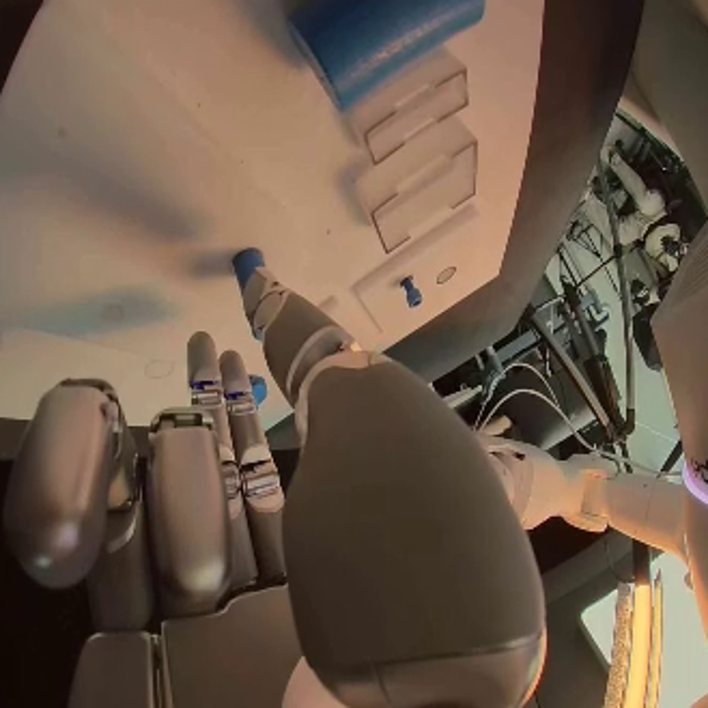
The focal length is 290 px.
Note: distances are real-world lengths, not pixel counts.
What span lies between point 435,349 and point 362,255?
0.36 metres

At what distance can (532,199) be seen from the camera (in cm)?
24.8

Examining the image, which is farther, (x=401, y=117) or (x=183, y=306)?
(x=183, y=306)

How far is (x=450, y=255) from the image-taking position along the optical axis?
9.84 inches

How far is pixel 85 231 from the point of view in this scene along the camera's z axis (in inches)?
3.27

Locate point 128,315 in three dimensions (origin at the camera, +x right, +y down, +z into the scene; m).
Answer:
(-0.122, -0.022, 0.128)

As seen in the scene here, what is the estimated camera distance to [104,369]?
5.94 inches

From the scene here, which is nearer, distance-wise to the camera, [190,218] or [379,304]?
[190,218]

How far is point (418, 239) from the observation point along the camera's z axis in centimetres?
22.3

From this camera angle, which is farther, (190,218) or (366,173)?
(366,173)

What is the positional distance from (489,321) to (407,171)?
47.2 cm

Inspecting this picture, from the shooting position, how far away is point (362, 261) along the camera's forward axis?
0.21m

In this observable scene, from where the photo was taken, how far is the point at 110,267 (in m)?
0.10

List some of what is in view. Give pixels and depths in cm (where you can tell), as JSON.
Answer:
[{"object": "big blue cylinder", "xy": [386, 9]}, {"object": "board", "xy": [125, 181], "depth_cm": 8.3}]

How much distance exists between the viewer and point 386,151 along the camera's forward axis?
5.09 inches

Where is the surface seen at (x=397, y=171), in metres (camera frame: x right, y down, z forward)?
(0.023, -0.074, 0.139)

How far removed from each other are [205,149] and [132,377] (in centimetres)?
15.4

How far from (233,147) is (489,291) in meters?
0.39
